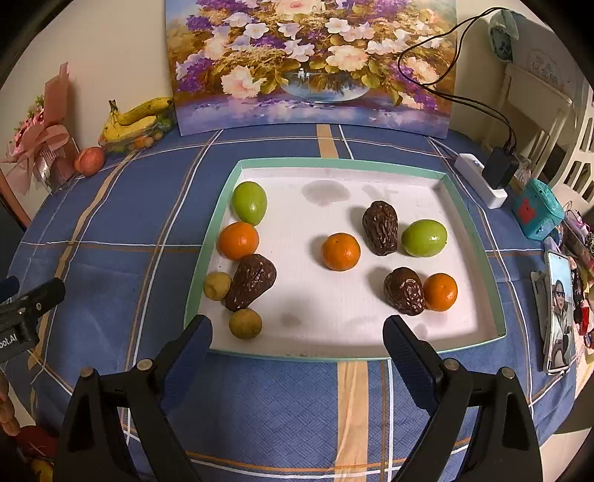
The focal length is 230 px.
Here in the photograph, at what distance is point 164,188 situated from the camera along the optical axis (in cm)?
30.1

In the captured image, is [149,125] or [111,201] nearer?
[111,201]

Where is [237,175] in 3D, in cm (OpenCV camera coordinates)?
(-7.6, -10.1, 27.4)

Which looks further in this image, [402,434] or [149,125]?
[149,125]

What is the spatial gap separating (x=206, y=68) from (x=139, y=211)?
304 mm

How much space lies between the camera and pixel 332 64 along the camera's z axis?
307 mm

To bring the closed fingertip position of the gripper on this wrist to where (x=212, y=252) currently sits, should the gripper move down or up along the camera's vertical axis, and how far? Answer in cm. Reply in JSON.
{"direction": "up", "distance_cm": 3.8}

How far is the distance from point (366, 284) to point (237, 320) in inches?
4.78

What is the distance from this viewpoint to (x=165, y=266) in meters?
0.226

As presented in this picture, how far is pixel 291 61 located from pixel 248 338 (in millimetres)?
443

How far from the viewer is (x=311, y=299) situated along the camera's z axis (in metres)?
0.202

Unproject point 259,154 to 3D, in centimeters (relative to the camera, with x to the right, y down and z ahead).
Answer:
(-5.7, -15.8, 33.1)

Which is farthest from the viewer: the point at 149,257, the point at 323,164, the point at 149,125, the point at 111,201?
the point at 149,125

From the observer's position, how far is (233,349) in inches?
6.97

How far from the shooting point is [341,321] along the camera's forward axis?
18.9 centimetres

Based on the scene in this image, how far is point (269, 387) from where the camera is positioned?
6.33 inches

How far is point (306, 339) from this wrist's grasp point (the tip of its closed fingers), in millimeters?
64

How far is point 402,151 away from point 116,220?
493mm

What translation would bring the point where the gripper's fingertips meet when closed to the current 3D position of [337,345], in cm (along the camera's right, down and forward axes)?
(3.4, 4.0, 4.9)

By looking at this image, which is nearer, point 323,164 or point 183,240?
point 183,240

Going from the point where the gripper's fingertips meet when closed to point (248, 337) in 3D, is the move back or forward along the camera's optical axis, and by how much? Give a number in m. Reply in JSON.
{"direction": "forward", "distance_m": 0.044}

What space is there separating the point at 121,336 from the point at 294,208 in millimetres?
246

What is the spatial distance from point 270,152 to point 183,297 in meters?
0.248

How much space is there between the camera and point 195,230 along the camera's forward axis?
0.253 m

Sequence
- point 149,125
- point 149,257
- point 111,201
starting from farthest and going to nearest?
1. point 149,125
2. point 111,201
3. point 149,257

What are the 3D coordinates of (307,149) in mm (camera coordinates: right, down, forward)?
(18, -163, 329)

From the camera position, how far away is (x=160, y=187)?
0.303 metres
